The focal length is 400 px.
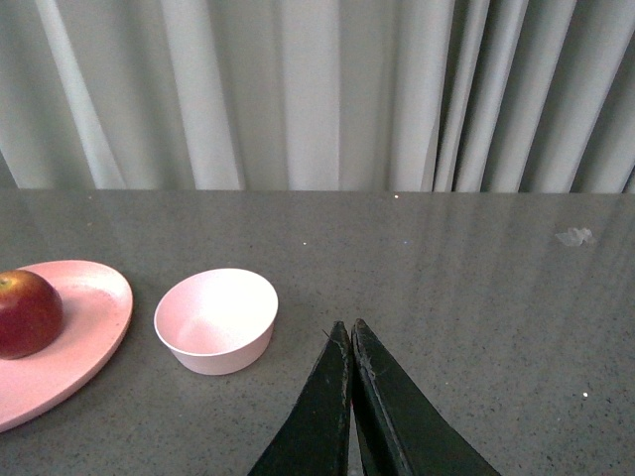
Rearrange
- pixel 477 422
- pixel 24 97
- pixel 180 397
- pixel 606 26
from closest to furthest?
pixel 477 422
pixel 180 397
pixel 606 26
pixel 24 97

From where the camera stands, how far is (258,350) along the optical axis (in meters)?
0.380

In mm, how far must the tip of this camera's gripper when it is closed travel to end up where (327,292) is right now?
381

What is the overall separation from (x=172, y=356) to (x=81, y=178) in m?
0.529

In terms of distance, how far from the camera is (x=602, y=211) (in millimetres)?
648

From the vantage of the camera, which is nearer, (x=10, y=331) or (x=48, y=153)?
(x=10, y=331)

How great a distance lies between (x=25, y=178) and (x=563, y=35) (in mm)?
916

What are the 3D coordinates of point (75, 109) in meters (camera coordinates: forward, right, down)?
(0.646, -0.400, -0.220)

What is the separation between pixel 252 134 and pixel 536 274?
0.497 metres

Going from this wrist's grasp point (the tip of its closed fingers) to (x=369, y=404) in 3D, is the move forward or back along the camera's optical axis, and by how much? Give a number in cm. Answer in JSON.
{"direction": "back", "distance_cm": 2.3}

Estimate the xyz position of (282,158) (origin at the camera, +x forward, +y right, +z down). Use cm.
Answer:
(71.6, -6.4, -15.3)

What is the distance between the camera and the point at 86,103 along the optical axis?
0.630 m

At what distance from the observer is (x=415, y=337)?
413 mm

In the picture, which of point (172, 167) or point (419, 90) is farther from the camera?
point (172, 167)

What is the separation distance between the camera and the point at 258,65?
2.046 feet

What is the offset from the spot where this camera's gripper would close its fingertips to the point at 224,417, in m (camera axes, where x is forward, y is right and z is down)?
(0.238, -0.088, 0.128)

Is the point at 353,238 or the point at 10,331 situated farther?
the point at 353,238

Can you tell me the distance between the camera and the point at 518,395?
1.160ft

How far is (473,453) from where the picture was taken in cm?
6.1

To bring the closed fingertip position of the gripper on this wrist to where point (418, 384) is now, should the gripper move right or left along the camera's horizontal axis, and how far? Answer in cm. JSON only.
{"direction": "right", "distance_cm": 8.5}

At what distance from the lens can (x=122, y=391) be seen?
361mm

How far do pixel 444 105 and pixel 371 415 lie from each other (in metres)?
0.626

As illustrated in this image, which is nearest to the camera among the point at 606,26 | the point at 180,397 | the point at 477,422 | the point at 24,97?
the point at 477,422

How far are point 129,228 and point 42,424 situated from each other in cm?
33.3

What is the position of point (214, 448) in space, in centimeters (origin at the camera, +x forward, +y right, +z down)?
(31.5, -8.3, 16.5)

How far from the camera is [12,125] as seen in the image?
2.216ft

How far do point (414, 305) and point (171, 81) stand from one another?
0.521 meters
